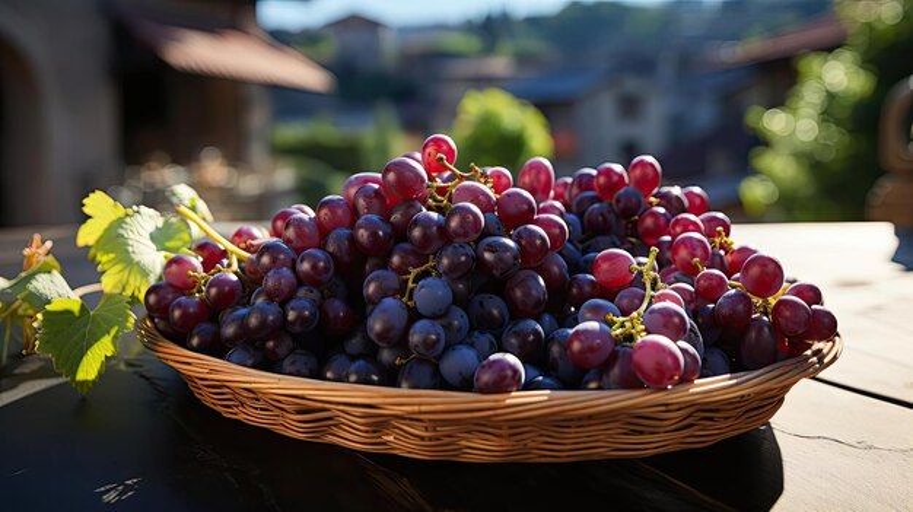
| farthest of the green grape leaf seen at [137, 250] and the single grape seen at [658, 361] | the green grape leaf |
| camera depth of the wicker basket | 51.5 centimeters |
| the bunch of grapes depth (from camera) | 60.6 centimeters |
| pixel [378, 326] z-depth | 56.3 centimeters |
| farther from lens, pixel [168, 235] or pixel [654, 431] | pixel [168, 235] |
| direct distance the single grape seen at [658, 361]–the wicker basket seen at [495, 412] | 7.3 centimeters |
| pixel [608, 283] camera depth | 61.2 centimeters |
